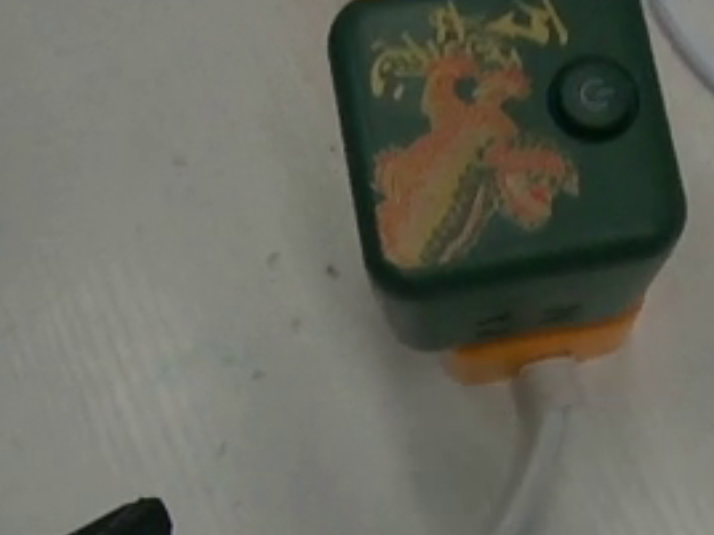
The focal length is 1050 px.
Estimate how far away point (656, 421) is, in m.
0.260
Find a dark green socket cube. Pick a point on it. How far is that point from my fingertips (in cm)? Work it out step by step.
Where the fingertips would meet: at (469, 528), depth ≈ 14.9 cm
Dark green socket cube: at (502, 113), depth ≈ 17.8 cm
Forward = object depth - fingertip depth = 17.8 - 14.9 = 2.9 cm
Right of the fingertips ≈ 0.5 cm
Down from the fingertips ≈ -6.7 cm
Distance = sqrt(forward^2 + right^2 + down^2) = sqrt(2.9^2 + 0.5^2 + (-6.7)^2) = 7.3 cm
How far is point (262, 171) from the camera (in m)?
0.269
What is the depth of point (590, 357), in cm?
25.3
